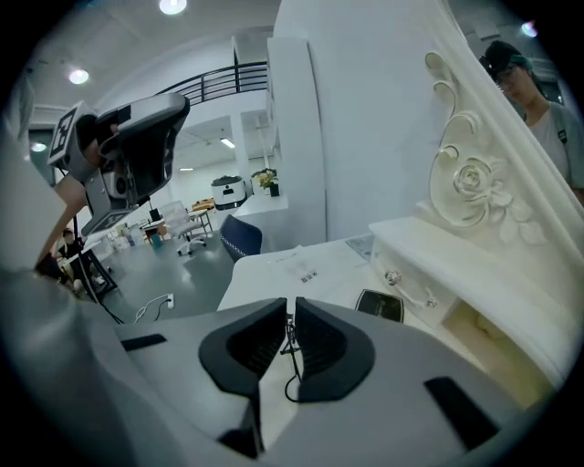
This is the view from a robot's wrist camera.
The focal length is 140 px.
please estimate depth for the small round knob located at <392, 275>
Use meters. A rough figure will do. approx. 0.18m
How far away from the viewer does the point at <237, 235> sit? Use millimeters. approx. 526mm
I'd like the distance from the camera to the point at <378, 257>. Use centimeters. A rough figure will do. approx. 23cm
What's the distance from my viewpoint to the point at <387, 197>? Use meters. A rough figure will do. approx. 0.35m
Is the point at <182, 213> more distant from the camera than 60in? yes
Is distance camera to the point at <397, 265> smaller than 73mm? no
